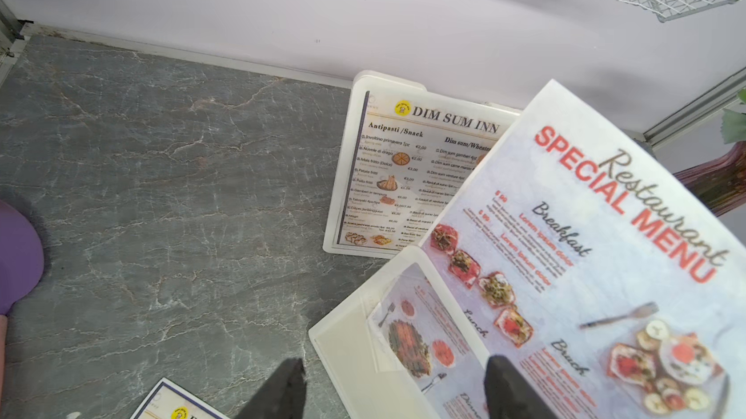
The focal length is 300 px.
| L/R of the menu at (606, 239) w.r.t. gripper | right |
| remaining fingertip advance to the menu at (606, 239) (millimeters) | 59 |
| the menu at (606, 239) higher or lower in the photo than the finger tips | higher |
